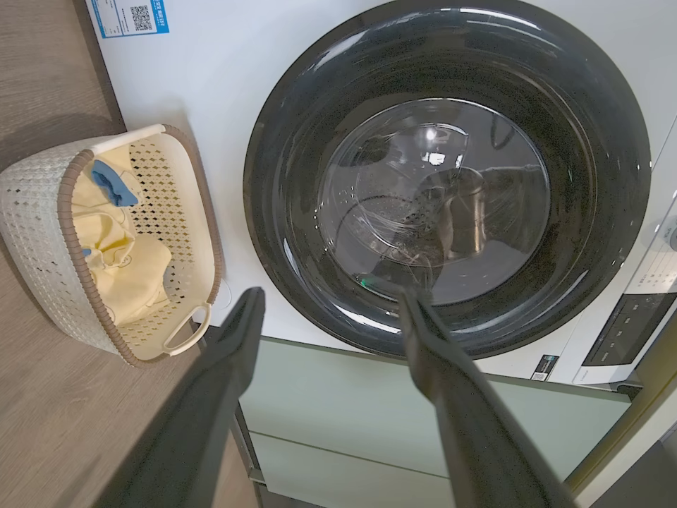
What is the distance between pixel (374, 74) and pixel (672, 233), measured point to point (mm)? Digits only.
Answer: 406
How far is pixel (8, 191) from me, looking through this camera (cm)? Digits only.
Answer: 34.5
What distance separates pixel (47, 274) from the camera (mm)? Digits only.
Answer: 369
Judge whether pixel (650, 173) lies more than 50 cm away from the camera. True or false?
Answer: false
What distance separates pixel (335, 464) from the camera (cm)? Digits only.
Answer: 96.8
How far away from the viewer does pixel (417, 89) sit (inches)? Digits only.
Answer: 15.2
